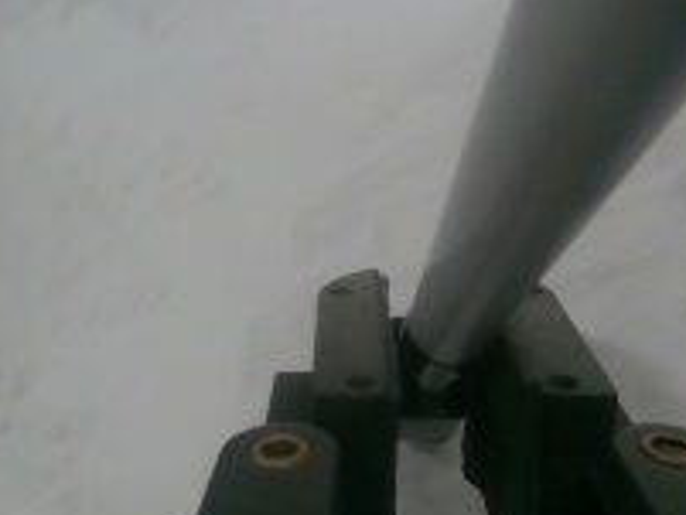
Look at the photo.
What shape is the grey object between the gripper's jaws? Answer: It is long and rounded, like a tube or cylinder.
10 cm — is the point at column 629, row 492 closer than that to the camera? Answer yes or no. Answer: yes
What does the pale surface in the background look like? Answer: It is whitish-grey with faint, blurry mottling and streaks.
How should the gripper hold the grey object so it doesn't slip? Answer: Close the jaws firmly and evenly on both sides of it, without squeezing harder than needed.
